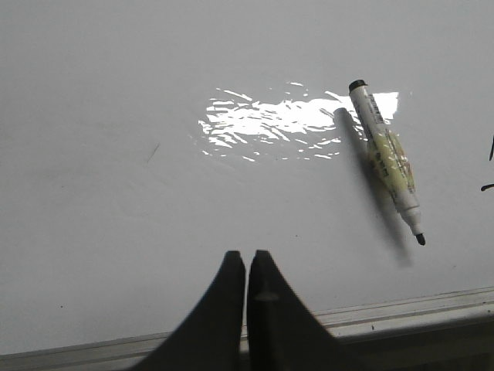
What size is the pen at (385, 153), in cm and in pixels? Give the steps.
Real size ≈ 12.1 cm
Edges: (352, 83), (423, 233)
Size in the image = √((423 - 352)² + (233 - 83)²) = 166 px
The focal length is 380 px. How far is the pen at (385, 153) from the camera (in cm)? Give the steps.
Distance from the camera = focal length × real size / size in the image = 380 × 12.1 / 166 = 27.7 cm
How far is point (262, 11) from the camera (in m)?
0.338
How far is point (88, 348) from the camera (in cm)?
22.1
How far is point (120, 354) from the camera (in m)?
0.221
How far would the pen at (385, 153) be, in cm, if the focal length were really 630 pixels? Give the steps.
Distance from the camera = focal length × real size / size in the image = 630 × 12.1 / 166 = 45.9 cm
